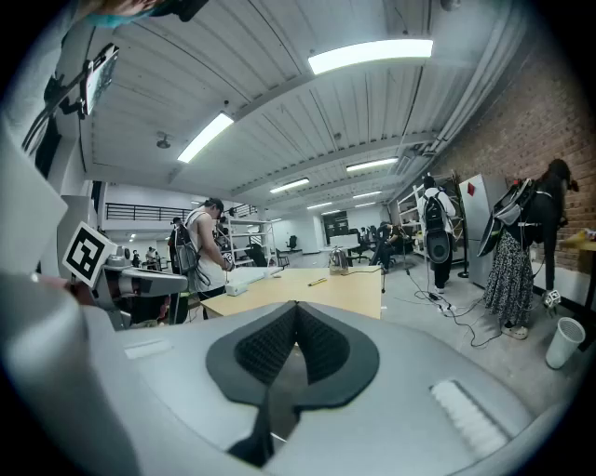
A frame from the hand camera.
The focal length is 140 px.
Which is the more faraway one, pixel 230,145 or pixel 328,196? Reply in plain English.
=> Pixel 328,196 sits farther back.
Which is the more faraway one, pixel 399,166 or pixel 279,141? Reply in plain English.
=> Pixel 399,166 sits farther back.
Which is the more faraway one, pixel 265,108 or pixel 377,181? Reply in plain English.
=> Pixel 377,181 sits farther back.
